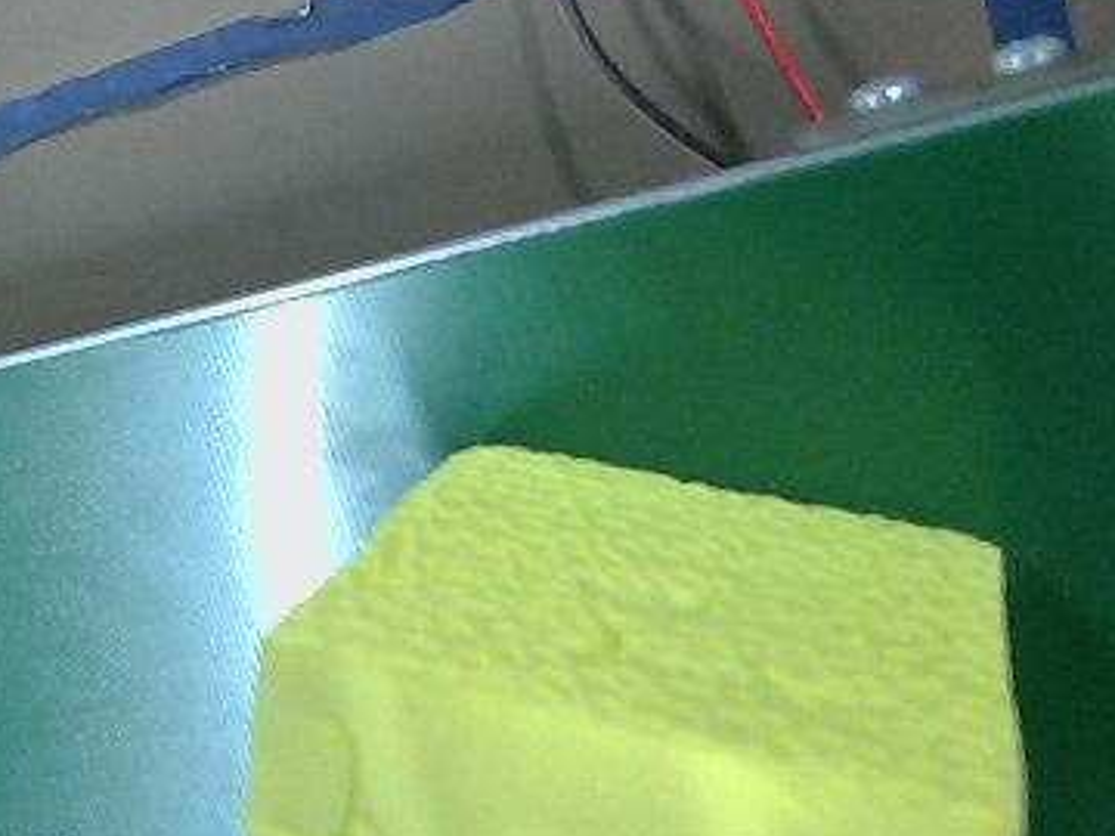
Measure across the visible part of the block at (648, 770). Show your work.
Real size ~ 6.0 cm
Endpoints: (252, 770), (1023, 770)
Size in pixels = 1023 - 252 = 771 px
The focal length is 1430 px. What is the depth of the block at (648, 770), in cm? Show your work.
Distance from the camera = focal length * real size / size in pixels = 1430 * 6.0 / 771 = 11.1 cm
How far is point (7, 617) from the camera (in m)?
0.199
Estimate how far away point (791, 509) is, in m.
0.153
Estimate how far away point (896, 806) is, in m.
0.101
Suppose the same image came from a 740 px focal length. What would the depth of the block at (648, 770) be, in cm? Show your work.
Distance from the camera = focal length * real size / size in pixels = 740 * 6.0 / 771 = 5.8 cm
